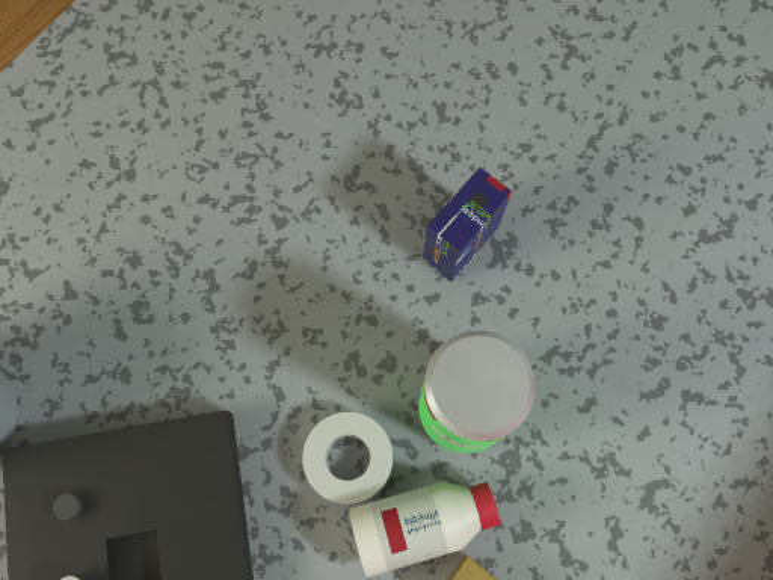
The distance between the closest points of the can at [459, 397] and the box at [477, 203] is 6.3 centimetres.
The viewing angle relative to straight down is 15 degrees.
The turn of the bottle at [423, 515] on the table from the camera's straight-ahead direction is 76 degrees.
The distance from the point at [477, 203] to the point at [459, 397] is 14.8 centimetres.
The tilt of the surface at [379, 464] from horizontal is 0 degrees.
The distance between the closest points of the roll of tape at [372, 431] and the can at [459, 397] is 2.7 centimetres.
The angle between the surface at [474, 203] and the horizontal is 0 degrees.
